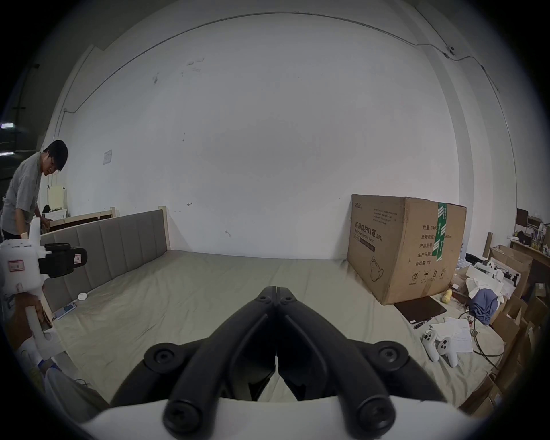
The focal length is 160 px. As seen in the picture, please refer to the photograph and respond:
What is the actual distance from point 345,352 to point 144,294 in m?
0.908

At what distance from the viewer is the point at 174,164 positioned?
3.839ft

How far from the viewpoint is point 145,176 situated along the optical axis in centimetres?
120.6

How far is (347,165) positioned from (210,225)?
113.6 cm

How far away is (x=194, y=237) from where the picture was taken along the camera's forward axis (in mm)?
1252

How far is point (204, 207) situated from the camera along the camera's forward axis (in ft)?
3.960

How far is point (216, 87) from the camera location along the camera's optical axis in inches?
40.86

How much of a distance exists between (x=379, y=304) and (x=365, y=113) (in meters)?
1.316

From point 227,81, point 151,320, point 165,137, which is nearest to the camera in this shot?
point 151,320

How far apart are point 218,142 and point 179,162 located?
0.383 meters

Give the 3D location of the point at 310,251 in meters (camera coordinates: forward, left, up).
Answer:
(1.195, -0.273, -0.235)

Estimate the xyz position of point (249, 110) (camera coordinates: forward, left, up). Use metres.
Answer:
(1.063, 0.195, 0.843)

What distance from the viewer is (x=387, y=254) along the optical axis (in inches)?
24.62

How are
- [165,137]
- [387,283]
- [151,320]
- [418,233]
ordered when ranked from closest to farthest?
[151,320], [418,233], [387,283], [165,137]

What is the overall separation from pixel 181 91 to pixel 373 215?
1886 millimetres

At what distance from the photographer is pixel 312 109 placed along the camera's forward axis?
1023 mm

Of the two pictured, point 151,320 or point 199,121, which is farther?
point 199,121

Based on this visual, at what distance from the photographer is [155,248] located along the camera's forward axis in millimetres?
1068

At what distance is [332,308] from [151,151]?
1831 mm

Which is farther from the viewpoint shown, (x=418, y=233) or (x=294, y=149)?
(x=294, y=149)

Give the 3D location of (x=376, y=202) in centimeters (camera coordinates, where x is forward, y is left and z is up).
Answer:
(76.4, -54.5, 9.8)

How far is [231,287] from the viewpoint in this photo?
764 mm
